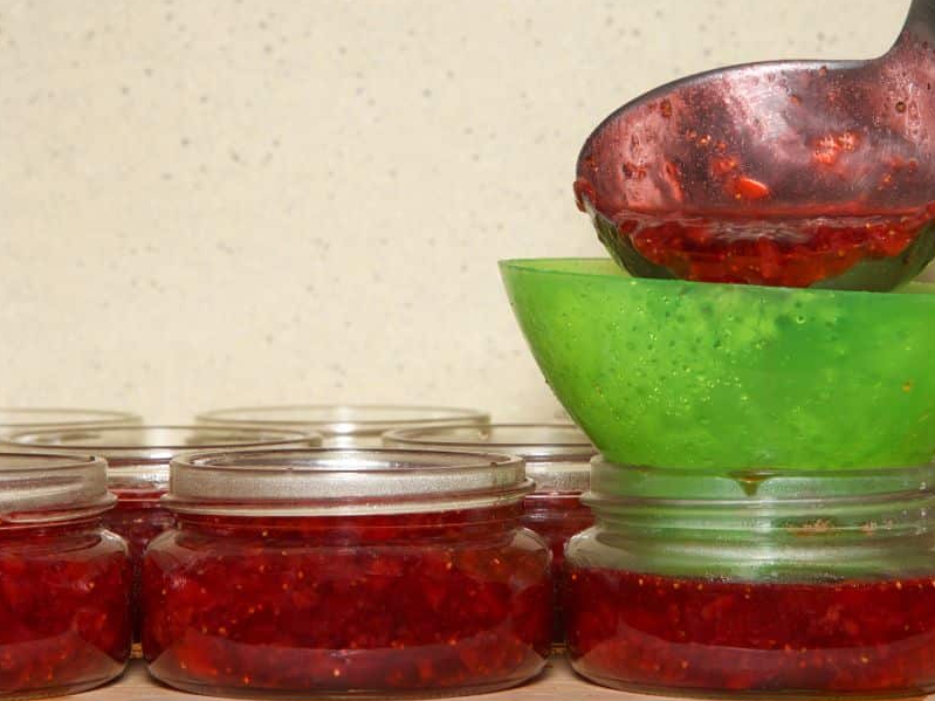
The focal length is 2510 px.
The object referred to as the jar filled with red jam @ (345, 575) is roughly 9.2 centimeters long.
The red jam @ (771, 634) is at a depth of 55.6 centimeters.
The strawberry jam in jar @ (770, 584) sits 55.8 centimeters from the camera.
